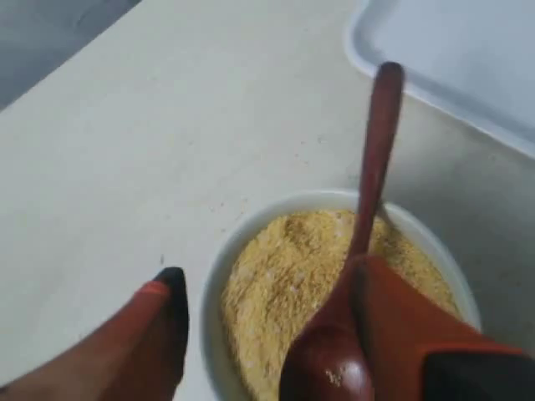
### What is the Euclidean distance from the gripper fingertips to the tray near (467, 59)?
198 millimeters

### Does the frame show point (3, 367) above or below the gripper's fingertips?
below

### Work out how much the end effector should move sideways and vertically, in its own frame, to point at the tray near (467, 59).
117 millimeters to the right; 56 millimeters up

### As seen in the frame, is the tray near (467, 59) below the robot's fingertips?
no

